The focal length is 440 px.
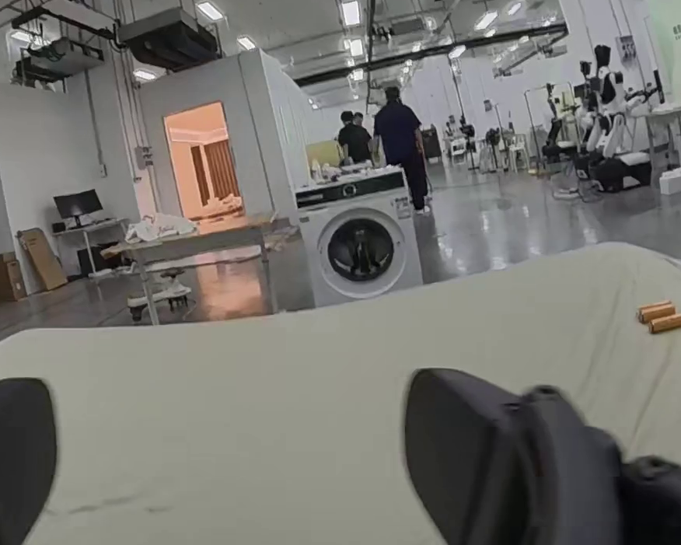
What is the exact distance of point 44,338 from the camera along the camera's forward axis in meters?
1.229

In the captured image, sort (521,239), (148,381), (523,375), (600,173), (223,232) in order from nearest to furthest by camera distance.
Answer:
(523,375) < (148,381) < (223,232) < (521,239) < (600,173)

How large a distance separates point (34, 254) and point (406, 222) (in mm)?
5102

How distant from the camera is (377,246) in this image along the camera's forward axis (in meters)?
2.439

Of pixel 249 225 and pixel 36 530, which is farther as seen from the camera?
pixel 249 225

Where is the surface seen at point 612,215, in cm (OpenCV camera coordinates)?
(250.3, -37.4, 360.6)

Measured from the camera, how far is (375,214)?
7.498 ft

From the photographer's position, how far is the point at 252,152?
23.049 feet

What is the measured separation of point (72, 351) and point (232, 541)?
91.2cm

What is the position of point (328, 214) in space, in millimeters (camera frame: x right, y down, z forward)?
(-60, -297, 2296)

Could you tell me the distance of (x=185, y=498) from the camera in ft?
1.718

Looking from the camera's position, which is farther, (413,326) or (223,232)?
(223,232)

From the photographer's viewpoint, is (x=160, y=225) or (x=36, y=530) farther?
(x=160, y=225)

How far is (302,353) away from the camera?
962mm

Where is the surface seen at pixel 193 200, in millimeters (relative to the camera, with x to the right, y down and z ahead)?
(-2647, -1274, 7590)

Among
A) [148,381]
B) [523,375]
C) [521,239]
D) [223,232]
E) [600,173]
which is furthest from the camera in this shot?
[600,173]

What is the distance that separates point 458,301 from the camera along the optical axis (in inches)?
42.33

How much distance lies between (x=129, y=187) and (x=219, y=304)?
4.095 m

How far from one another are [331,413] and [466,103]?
8.424 meters

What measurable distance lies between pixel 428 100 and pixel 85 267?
22.257 ft

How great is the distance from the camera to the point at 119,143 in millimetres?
6325

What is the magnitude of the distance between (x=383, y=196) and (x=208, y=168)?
19.614 ft

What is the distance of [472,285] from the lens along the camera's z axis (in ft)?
3.785
